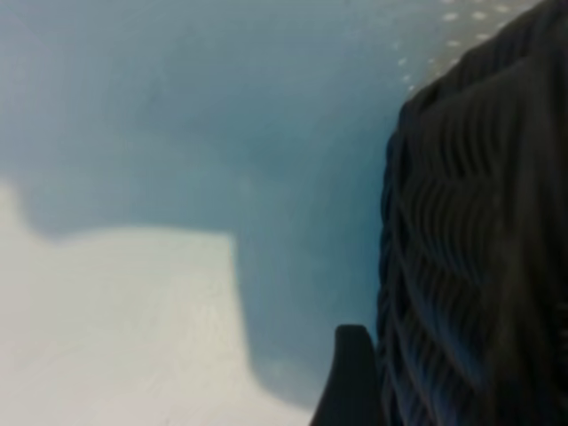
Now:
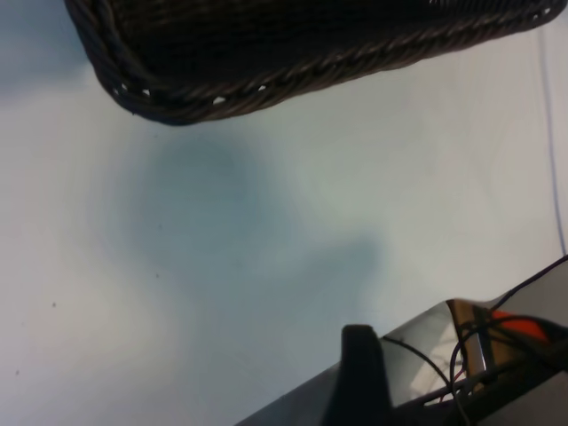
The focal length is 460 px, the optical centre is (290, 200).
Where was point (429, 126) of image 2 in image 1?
out of view
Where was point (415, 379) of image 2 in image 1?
out of view
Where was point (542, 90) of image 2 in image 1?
out of view
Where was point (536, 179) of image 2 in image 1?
out of view
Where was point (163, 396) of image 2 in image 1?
out of view
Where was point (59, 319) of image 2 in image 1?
out of view
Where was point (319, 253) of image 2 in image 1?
out of view
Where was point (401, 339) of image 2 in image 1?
out of view
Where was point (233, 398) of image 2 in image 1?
out of view
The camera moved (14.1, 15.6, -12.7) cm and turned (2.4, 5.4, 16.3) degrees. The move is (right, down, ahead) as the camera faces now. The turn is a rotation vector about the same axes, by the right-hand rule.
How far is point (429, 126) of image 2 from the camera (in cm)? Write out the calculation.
In image 1: out of view, so can't triangulate
Estimated depth ≈ 38.5 cm
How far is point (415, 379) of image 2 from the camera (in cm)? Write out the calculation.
In image 1: out of view, so can't triangulate
Estimated depth ≈ 39.4 cm
